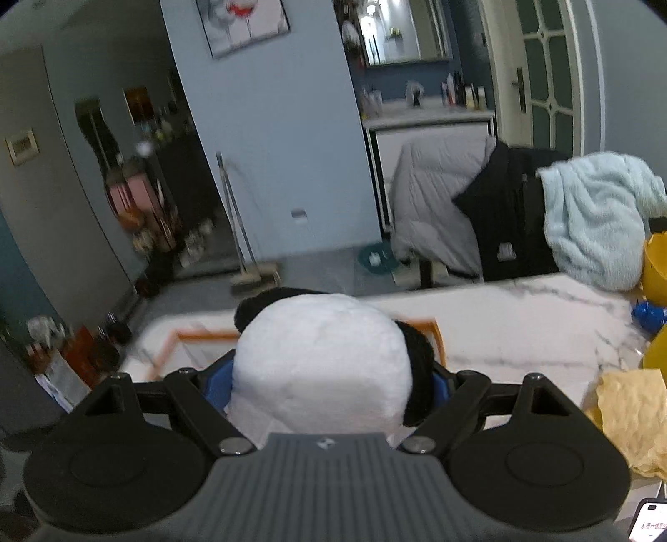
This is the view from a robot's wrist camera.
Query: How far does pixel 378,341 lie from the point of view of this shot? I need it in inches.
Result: Its depth is about 4.1 inches.
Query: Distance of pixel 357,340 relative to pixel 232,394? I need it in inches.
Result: Roughly 2.0 inches in a straight line.
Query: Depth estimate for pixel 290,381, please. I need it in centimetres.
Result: Maybe 9.8 centimetres.
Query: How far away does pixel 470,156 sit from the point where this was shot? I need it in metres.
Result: Roughly 0.656 metres.
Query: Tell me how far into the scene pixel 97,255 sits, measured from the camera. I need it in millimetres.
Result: 1919 millimetres.
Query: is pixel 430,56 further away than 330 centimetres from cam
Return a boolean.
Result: false
